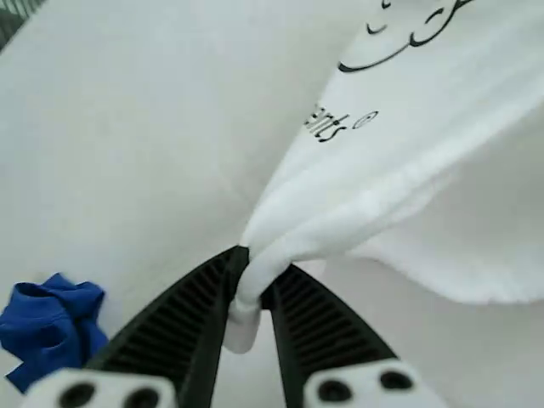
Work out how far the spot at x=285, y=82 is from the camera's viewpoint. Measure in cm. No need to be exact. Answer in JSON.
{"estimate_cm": 30}
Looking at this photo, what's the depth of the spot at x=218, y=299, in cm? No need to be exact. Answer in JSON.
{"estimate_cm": 11}
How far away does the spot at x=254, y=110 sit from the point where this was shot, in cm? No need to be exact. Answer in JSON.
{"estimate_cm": 31}
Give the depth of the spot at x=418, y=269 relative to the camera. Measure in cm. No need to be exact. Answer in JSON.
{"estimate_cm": 24}
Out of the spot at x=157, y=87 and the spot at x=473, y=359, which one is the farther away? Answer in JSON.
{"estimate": "spot at x=157, y=87"}
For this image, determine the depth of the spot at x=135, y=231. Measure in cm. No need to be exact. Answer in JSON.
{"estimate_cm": 35}
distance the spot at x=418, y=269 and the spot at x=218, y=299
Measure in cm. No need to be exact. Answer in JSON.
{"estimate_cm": 18}
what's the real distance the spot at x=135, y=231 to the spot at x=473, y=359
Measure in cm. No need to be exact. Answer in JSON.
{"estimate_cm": 28}
